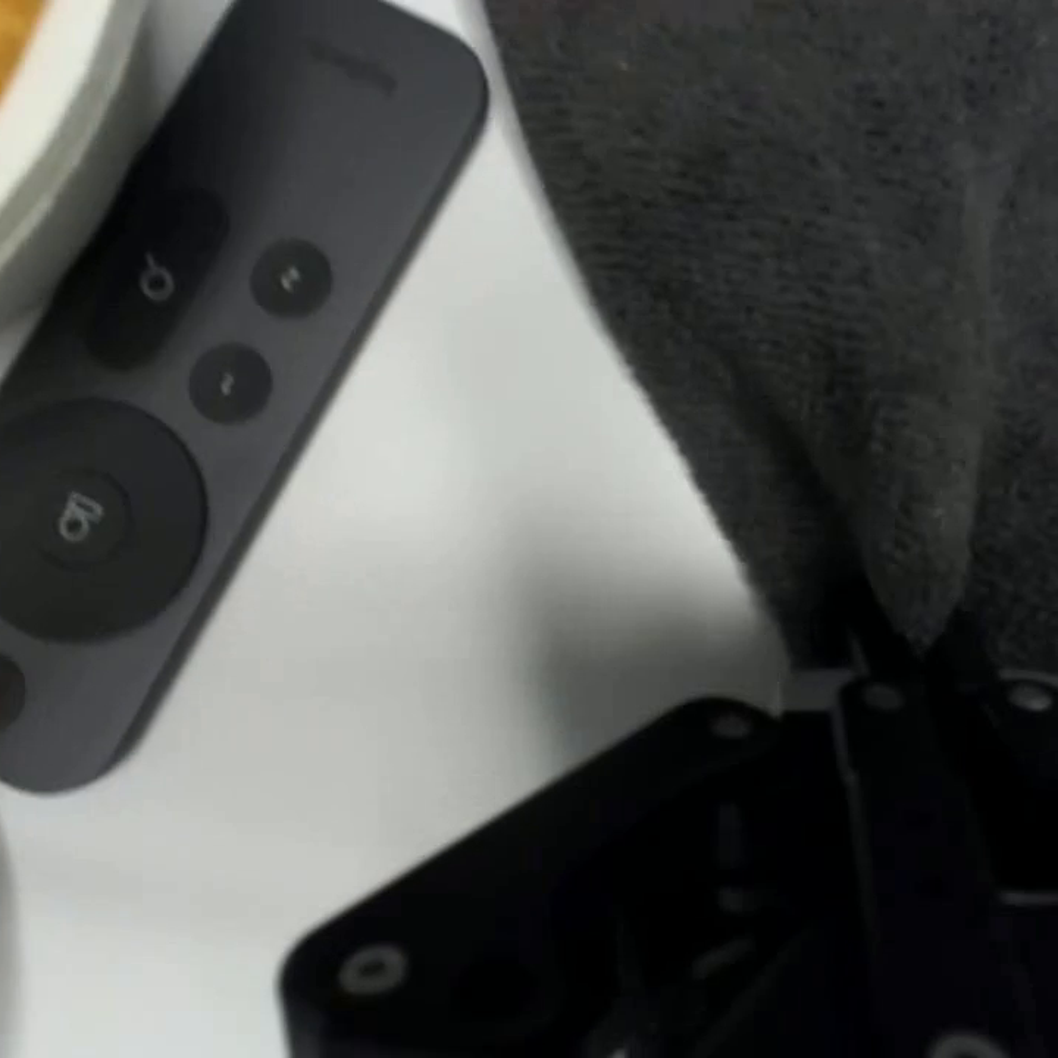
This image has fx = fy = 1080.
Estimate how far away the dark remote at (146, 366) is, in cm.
17.4
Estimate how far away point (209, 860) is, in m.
0.173
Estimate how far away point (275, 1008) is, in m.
0.079
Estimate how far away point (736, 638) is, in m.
0.178
